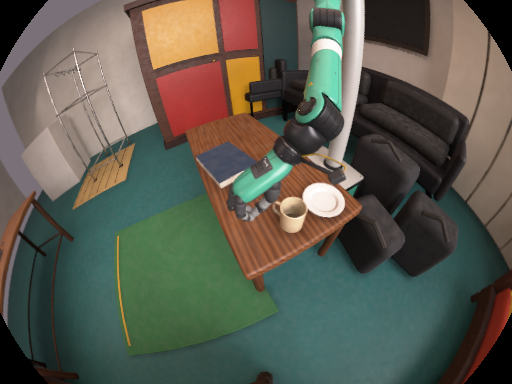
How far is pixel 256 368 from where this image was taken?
0.565 meters

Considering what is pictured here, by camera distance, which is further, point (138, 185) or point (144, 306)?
point (138, 185)

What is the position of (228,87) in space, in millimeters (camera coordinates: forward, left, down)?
(1993, 373, -1417)

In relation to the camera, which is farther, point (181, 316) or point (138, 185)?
point (138, 185)

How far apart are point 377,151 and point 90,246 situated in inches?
104.39

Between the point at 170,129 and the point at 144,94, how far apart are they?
1670mm

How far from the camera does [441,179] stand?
72.2cm

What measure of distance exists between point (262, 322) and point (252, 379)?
376mm

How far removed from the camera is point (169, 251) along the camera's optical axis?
1.083 metres

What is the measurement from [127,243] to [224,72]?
222.9cm

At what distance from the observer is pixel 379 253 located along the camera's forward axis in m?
0.667

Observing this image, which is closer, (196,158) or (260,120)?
(196,158)

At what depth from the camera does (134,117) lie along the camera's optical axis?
2.722 meters

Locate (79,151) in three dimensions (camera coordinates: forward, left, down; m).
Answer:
(2.032, 3.552, -0.815)

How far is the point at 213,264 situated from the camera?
1014 millimetres

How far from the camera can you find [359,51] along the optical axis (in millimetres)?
550

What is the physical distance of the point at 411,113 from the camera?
1039mm

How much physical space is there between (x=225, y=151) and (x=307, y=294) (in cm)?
96.0

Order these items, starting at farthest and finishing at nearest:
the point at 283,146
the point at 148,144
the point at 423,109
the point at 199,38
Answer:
1. the point at 148,144
2. the point at 199,38
3. the point at 423,109
4. the point at 283,146

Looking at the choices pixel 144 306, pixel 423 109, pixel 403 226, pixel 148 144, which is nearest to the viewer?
pixel 403 226

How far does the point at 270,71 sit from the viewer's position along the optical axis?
6.531 feet

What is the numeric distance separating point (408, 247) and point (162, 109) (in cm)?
277.2

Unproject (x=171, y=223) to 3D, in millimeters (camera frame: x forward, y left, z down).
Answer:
(1255, 687, 256)
